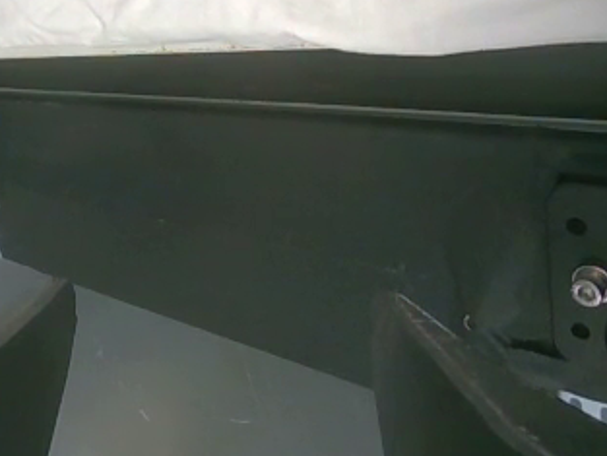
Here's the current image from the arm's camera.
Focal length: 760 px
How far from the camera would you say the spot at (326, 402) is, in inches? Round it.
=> 16 in
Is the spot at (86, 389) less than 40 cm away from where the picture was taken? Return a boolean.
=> false
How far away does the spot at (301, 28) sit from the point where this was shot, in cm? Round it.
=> 28 cm
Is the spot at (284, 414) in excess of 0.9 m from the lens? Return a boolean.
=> false
